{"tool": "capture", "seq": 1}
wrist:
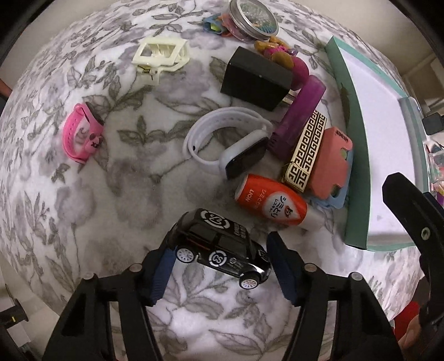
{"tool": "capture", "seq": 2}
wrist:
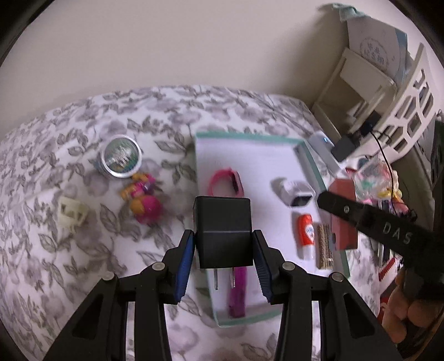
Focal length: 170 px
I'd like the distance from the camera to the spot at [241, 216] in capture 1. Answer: about 127 millimetres
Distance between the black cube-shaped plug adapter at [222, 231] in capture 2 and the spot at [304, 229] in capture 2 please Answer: about 184 millimetres
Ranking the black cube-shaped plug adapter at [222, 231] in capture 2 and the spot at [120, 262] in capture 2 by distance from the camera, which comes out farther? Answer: the spot at [120, 262] in capture 2
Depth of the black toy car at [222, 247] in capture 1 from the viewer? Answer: about 89 millimetres
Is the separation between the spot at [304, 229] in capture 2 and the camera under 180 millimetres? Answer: no
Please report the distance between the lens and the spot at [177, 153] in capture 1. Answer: about 129 millimetres
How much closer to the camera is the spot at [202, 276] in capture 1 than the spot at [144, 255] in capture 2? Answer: 81 millimetres
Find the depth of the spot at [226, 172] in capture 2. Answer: about 268 millimetres
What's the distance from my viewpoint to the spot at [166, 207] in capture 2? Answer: about 241 millimetres
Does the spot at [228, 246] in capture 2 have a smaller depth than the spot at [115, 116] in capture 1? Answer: yes
